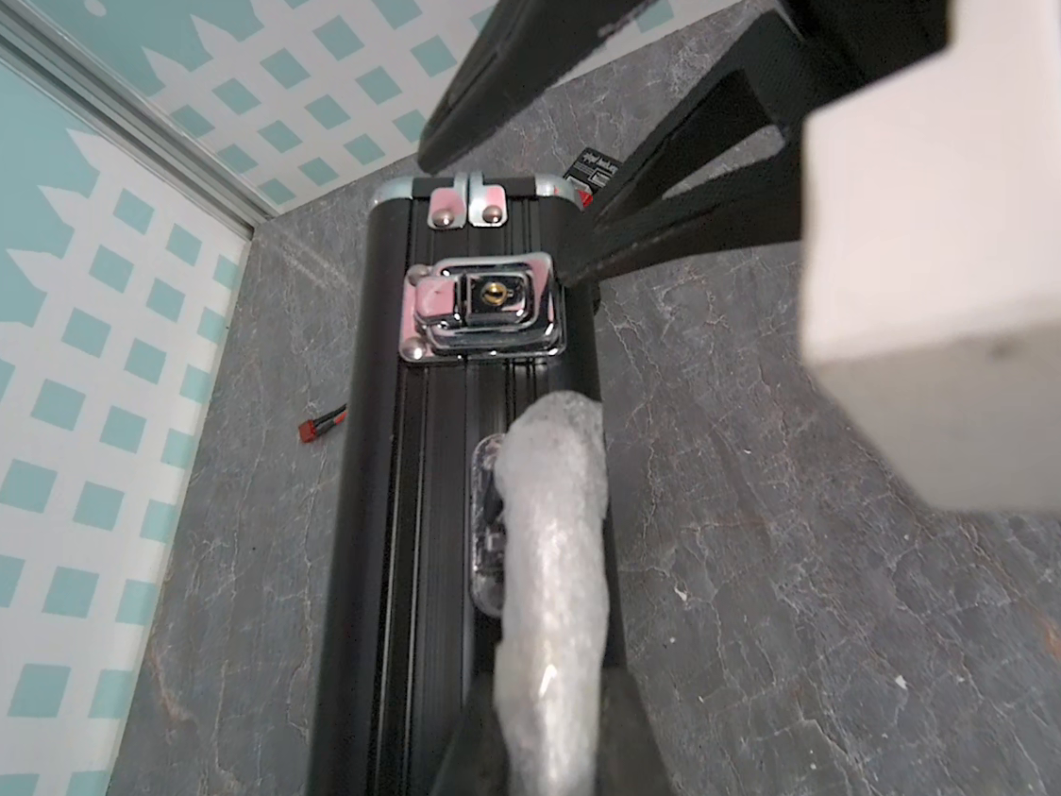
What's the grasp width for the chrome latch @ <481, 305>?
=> 2.5 centimetres
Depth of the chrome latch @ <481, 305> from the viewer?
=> 15.3 centimetres
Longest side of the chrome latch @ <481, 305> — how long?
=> 4.0 centimetres
